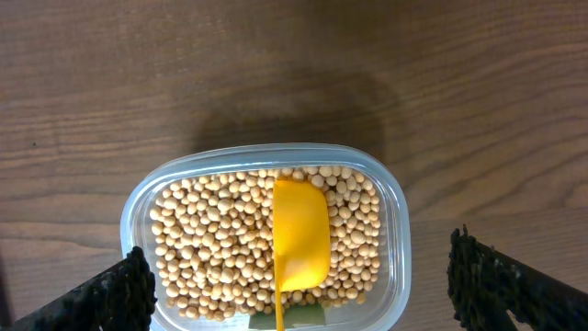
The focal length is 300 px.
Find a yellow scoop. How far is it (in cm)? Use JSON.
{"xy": [300, 215], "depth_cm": 16.6}
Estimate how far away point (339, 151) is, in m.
0.16
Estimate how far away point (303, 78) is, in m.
0.22
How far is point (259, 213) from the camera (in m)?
0.18
